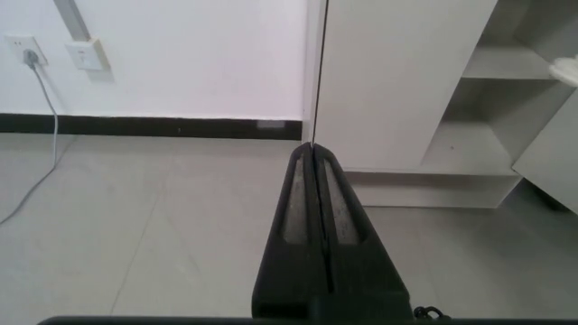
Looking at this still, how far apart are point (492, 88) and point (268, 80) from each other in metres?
0.628

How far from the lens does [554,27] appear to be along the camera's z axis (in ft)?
2.041

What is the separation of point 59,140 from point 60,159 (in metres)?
0.096

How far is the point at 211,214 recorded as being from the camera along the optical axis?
2.620 feet

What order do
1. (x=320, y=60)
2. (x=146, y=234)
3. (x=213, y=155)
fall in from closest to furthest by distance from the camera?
(x=320, y=60)
(x=146, y=234)
(x=213, y=155)

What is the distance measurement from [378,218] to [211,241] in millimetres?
457

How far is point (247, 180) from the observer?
2.900 feet

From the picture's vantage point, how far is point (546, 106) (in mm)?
623

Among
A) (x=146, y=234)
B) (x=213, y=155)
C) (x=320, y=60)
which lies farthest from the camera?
(x=213, y=155)

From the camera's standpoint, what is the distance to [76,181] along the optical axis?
2.794 feet

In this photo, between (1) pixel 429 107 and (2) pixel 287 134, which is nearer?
(1) pixel 429 107

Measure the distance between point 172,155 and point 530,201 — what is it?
43.97 inches

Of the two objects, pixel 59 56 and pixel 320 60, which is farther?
pixel 59 56

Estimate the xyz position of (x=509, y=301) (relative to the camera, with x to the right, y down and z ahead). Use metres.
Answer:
(0.517, 0.311, 0.661)

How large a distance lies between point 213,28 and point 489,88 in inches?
30.60

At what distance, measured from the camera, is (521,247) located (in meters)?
0.760

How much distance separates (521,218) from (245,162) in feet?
2.734

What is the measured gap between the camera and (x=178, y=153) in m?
0.947

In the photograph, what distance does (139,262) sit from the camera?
69.6 centimetres

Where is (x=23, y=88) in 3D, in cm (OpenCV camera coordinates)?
(-79.1, -23.7, 87.0)

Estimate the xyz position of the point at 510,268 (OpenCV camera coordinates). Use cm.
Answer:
(56.4, 25.7, 71.9)

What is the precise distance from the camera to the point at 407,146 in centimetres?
67.9

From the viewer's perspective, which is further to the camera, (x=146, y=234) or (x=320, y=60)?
(x=146, y=234)
